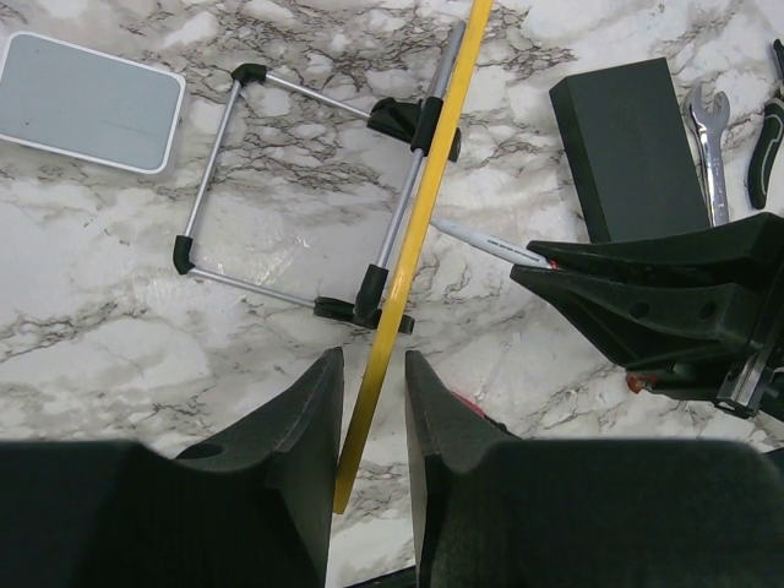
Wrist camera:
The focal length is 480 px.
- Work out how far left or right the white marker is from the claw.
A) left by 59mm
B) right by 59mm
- B
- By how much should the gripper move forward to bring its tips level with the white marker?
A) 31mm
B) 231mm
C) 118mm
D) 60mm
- C
